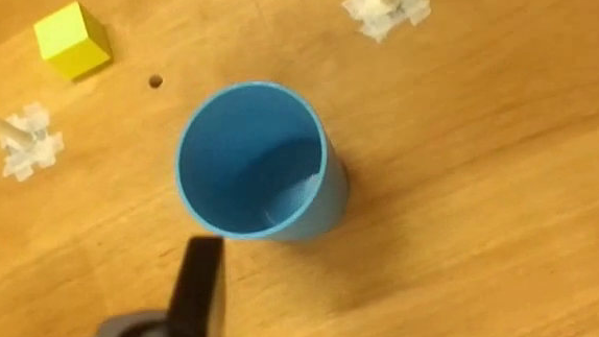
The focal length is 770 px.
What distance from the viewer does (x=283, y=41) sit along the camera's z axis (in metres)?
0.47

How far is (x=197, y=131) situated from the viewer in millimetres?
384

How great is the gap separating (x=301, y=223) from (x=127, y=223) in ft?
0.50

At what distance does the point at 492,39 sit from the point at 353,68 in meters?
0.08

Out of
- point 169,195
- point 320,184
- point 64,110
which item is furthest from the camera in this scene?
point 64,110

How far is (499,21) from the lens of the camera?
429 millimetres

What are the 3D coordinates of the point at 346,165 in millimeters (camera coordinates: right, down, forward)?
(27, -2, 438)

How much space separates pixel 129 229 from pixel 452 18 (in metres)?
0.23

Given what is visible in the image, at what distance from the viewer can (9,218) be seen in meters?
0.50

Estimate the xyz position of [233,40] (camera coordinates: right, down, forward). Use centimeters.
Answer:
(-4.2, -8.0, 47.8)

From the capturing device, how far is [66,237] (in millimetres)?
485

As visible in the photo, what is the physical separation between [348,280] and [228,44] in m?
0.17

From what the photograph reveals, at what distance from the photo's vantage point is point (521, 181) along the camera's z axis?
0.41 m

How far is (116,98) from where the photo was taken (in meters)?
0.49

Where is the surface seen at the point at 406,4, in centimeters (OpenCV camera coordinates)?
(6.2, -9.5, 44.7)

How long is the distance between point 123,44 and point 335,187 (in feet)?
0.65

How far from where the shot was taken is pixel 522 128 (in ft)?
1.35

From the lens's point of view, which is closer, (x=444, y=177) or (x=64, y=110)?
(x=444, y=177)

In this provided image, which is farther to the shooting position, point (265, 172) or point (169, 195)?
point (169, 195)

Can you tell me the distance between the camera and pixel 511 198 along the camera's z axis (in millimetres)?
405

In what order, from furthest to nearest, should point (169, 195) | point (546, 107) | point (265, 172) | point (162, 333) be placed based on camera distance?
1. point (169, 195)
2. point (265, 172)
3. point (546, 107)
4. point (162, 333)

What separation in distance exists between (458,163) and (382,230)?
5.5 cm

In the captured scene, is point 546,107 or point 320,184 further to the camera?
point 546,107
